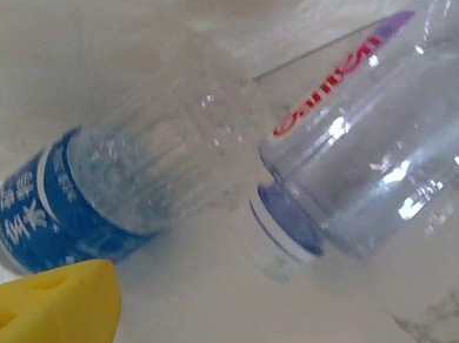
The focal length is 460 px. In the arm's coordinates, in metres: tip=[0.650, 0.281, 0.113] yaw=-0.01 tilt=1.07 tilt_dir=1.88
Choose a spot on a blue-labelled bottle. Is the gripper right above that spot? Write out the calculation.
Blue-labelled bottle: at (68, 199)
Spot straight below the gripper: (421, 331)
Gap right in the picture ≈ -0.120 m
Gap up in the picture ≈ 0.049 m
Picture right, in the arm's axes = (cos(yaw), sin(yaw)) = (cos(-0.01), sin(-0.01)) = (1.000, -0.010)
Picture up, in the arm's axes = (-sin(yaw), cos(yaw)) = (0.010, 1.000)
Move = gap right * picture right + gap up * picture up = -0.120 * (1.000, -0.010) + 0.049 * (0.010, 1.000) = (-0.120, 0.050) m
New position = tip + move = (0.650, 0.281) + (-0.120, 0.050) = (0.530, 0.331) m
Distance to move = sqrt((-0.120)^2 + 0.050^2) = 0.130 m
Lined up (within 0.02 m)? 0.130 >= 0.02, so no
